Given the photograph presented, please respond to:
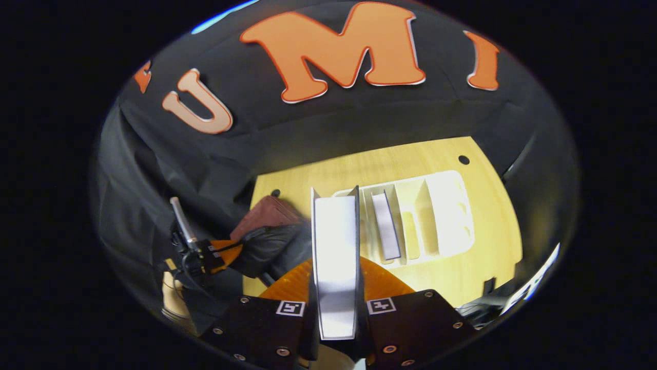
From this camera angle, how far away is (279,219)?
0.52 metres

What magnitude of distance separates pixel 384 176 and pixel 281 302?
59.4 centimetres

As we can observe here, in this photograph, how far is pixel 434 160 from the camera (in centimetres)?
55.9

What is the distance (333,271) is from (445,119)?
23.43 inches

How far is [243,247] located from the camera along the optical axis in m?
0.34

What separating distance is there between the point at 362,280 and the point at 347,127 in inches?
18.94

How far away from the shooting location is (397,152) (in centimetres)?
62.7

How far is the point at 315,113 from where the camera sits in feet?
1.35

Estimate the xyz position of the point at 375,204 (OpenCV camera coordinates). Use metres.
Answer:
(0.096, 0.036, 0.333)

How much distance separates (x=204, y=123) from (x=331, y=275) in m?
0.58

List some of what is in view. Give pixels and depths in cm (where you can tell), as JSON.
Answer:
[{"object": "table", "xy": [477, 267]}, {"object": "book", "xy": [336, 257], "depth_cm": 12.2}]

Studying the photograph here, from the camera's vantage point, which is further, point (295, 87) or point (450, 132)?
point (450, 132)

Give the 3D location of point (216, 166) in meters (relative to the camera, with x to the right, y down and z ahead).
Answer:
(-0.516, -0.116, 0.617)

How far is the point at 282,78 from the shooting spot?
28.4 cm

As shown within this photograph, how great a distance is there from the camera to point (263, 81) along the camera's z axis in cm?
28.4

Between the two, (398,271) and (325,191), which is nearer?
(398,271)

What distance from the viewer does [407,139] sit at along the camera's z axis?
56.0cm
